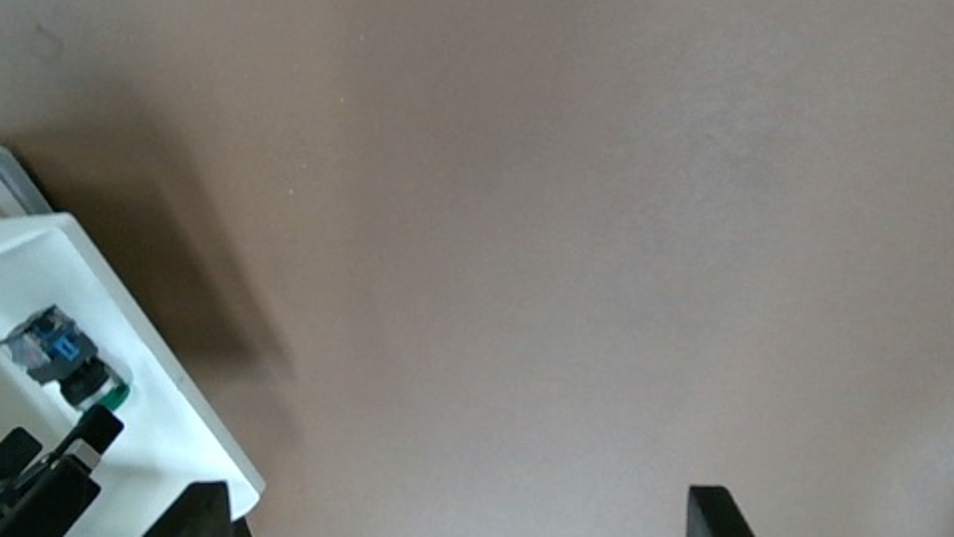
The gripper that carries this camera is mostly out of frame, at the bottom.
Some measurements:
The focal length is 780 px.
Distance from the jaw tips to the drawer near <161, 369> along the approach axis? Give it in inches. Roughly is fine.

13 in.

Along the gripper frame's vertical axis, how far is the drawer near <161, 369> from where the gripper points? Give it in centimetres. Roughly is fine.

5 cm down.

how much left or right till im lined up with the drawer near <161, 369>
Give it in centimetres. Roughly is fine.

21 cm to the left.

